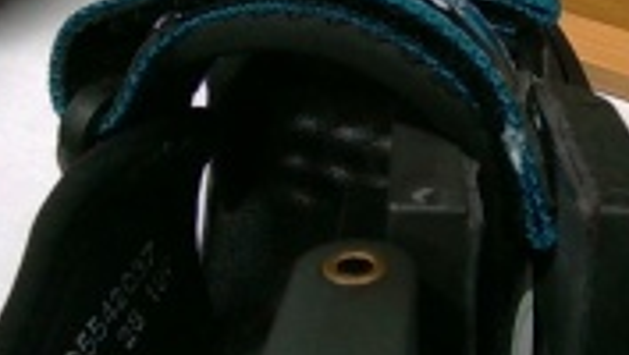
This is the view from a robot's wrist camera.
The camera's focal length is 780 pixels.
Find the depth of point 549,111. It's roughly 86 mm from the lens.
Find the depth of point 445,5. It's roughly 84 mm from the lens.
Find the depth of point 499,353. It's roughly 83 mm from the lens.
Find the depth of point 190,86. It's roughly 92 mm from the lens.
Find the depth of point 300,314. It's roughly 62 mm from the lens.
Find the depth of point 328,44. It's roughly 82 mm from the lens.
